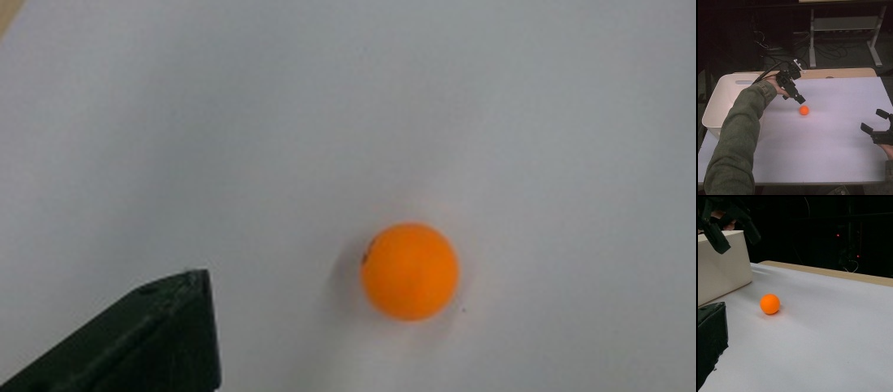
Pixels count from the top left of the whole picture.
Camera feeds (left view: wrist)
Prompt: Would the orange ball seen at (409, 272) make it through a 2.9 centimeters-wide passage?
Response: nope

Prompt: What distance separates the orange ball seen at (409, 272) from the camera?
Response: 0.199 meters

